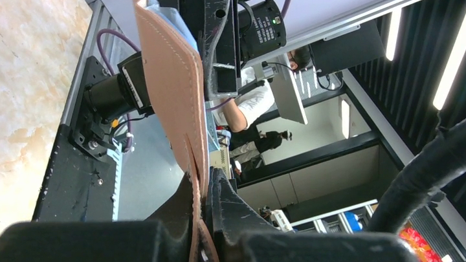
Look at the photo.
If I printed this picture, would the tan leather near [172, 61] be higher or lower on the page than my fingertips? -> In the picture, the tan leather near [172, 61] appears higher than the fingertips.
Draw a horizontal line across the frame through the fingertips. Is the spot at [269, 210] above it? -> No.
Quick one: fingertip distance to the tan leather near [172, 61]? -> Measured from the fingertips, the tan leather near [172, 61] is 6.3 centimetres away.
